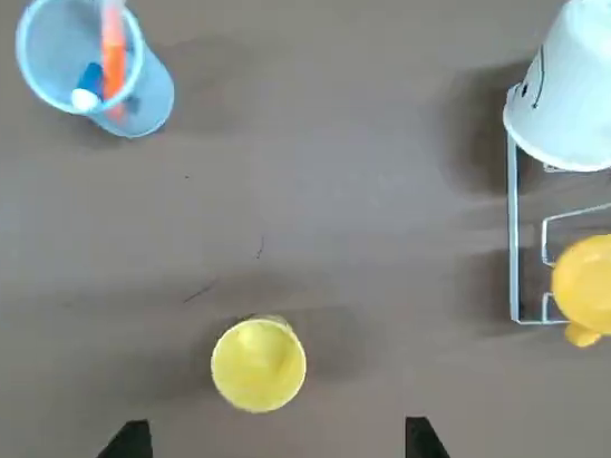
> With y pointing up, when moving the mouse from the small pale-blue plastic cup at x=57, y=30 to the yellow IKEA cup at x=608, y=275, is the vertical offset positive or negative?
negative
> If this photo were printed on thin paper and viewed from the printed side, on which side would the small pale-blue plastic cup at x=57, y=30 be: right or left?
left
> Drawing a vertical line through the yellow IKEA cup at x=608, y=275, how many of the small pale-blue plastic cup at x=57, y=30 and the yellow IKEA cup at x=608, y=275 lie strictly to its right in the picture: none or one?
none
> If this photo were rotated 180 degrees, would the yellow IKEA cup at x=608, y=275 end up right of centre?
no
